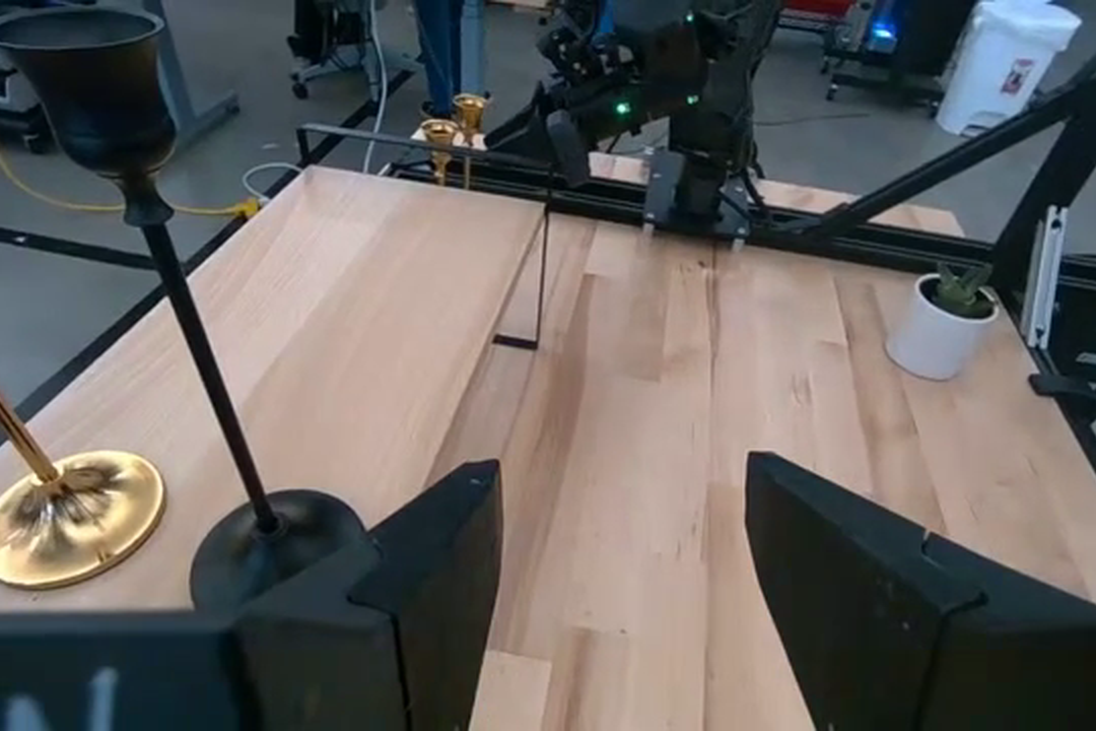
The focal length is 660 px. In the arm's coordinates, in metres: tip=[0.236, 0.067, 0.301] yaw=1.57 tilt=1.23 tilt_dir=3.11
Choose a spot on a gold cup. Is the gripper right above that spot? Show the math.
Gold cup: at (70, 520)
Spot straight below the gripper: below the picture
Error right in the picture ≈ -0.207 m
Error up in the picture ≈ 0.095 m
Picture right, in the arm's axes = (cos(yaw), sin(yaw)) = (cos(1.57), sin(1.57)) = (0.001, 1.000)
Picture up, in the arm's axes = (-sin(yaw), cos(yaw)) = (-1.000, 0.001)
Move = error right × picture right + error up × picture up = -0.207 × (0.001, 1.000) + 0.095 × (-1.000, 0.001) = (-0.095, -0.207) m
Target = tip + move = (0.236, 0.067) + (-0.095, -0.207) = (0.141, -0.140) m
Length of the move = √((-0.095)² + (-0.207)²) = 0.228 m
Lined up (within 0.02 m)? 0.228 ≥ 0.02, so no
